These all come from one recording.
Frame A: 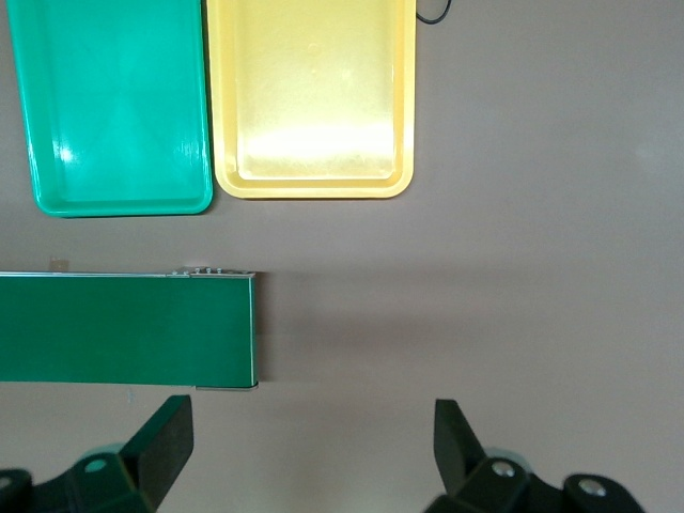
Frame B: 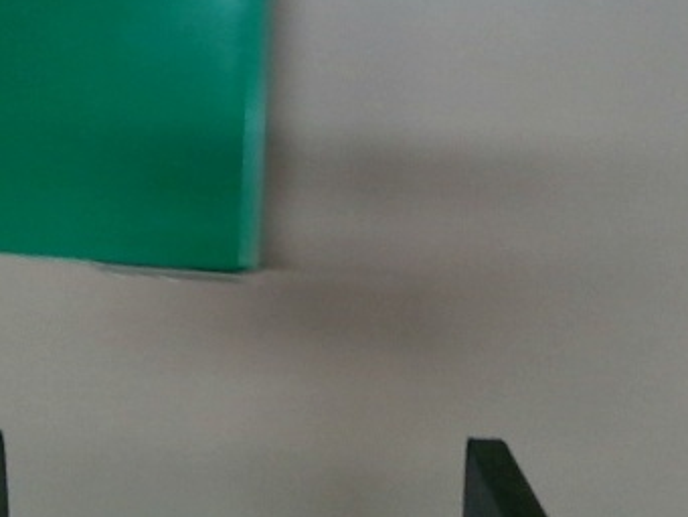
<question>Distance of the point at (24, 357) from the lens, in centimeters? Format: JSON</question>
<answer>{"estimate_cm": 48.6}</answer>
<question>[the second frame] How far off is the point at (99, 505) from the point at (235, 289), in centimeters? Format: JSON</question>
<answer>{"estimate_cm": 18.1}</answer>
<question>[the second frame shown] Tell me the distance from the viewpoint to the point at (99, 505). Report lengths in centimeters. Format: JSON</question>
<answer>{"estimate_cm": 52.3}</answer>
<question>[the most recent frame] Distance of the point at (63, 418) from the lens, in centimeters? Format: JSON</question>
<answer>{"estimate_cm": 50.1}</answer>
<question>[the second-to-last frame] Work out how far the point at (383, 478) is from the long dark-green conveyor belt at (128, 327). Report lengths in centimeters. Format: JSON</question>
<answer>{"estimate_cm": 43.9}</answer>
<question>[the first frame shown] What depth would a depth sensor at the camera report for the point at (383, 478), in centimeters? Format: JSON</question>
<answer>{"estimate_cm": 64.3}</answer>
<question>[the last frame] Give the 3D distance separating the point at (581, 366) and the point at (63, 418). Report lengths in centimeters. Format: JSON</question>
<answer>{"estimate_cm": 32.2}</answer>
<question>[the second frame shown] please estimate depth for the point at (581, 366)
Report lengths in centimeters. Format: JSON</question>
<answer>{"estimate_cm": 48.5}</answer>
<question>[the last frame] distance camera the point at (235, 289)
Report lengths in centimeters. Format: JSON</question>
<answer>{"estimate_cm": 46.9}</answer>
